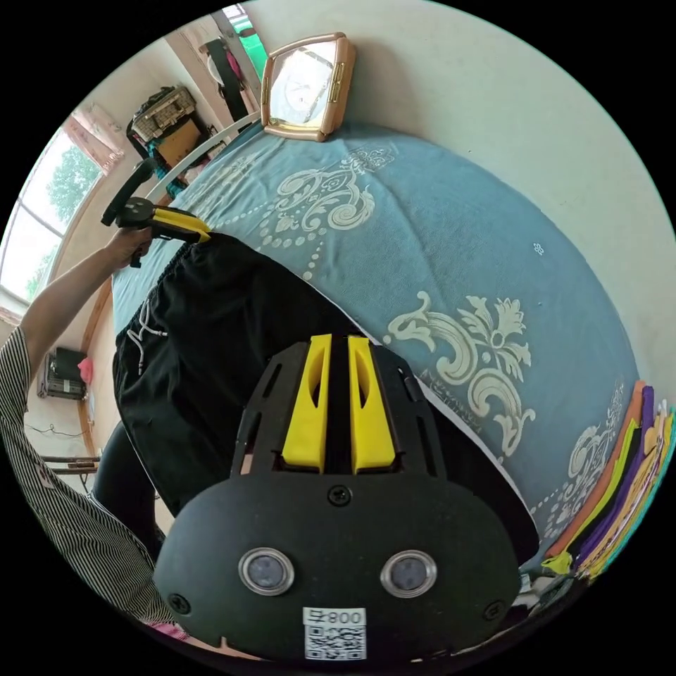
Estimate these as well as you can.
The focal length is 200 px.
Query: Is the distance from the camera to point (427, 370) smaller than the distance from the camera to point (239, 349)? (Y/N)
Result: Y.
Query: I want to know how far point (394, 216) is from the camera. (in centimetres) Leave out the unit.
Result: 24.2
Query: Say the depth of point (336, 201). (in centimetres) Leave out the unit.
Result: 26.8
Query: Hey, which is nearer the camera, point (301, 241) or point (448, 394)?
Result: point (448, 394)
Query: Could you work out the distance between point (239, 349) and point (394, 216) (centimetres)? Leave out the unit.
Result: 28.2
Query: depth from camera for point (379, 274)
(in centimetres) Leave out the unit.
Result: 23.0
